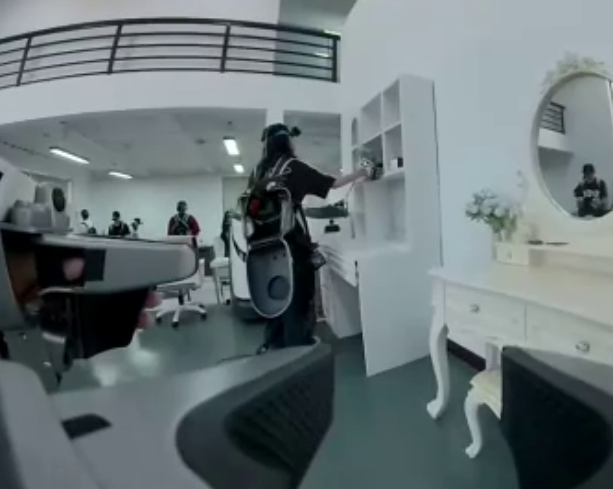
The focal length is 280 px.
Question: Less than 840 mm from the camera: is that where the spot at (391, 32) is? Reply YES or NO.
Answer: NO

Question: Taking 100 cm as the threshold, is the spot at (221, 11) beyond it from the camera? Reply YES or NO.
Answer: YES

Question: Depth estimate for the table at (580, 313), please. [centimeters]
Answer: 43.1

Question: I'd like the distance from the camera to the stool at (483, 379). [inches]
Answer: 31.5

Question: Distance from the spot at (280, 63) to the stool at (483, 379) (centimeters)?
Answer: 381.9

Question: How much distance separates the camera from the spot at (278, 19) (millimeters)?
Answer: 3452

